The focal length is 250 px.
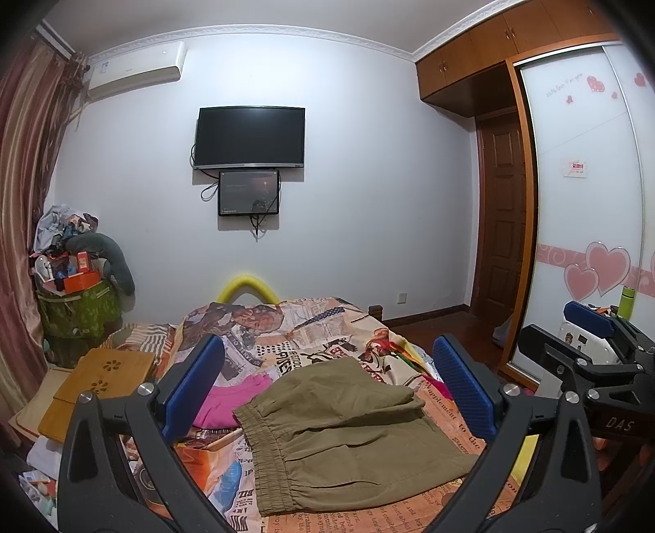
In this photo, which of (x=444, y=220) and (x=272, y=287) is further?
(x=444, y=220)

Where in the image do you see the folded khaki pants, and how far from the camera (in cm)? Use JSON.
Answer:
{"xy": [348, 431], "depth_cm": 42.2}

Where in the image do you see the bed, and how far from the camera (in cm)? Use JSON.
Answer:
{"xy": [328, 328], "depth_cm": 89.9}

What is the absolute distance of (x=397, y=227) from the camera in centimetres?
199.7

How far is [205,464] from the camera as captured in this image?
0.35 m

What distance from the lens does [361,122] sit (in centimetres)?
172.7

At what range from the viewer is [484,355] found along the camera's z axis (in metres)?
1.57

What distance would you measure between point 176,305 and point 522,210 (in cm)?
288.1

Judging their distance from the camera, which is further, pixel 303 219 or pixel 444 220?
pixel 444 220

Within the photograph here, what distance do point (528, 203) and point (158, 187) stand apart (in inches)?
91.74

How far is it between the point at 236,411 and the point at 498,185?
253.7 cm

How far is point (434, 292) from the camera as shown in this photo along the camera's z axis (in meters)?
2.28

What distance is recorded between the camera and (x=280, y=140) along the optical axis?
151.7 cm

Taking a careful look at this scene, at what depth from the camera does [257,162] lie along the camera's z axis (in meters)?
1.50

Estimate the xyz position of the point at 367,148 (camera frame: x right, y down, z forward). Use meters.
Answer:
(0.294, -0.894, 1.783)

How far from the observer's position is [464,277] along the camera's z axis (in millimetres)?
2389

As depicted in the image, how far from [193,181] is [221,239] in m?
0.45

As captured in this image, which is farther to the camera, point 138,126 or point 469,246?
point 469,246

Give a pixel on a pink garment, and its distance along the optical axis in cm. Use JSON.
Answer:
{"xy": [233, 402], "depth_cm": 55.5}

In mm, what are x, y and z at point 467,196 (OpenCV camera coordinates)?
(1399, -684, 2206)
